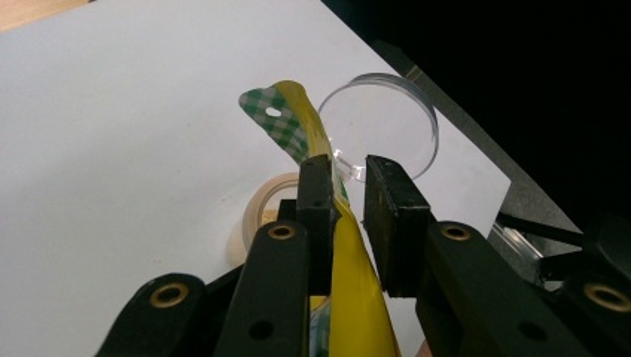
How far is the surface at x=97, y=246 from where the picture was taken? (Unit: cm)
Depth: 25.2 cm.
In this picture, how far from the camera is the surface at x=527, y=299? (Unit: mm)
Somewhere near 55 mm.
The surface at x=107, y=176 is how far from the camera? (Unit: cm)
27.4 cm.
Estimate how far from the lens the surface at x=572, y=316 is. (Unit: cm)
The depth is 6.0 cm.
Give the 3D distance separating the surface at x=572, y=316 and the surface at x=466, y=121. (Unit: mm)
It comes to 1453 mm.
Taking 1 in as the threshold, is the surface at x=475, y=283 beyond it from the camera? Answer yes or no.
Yes
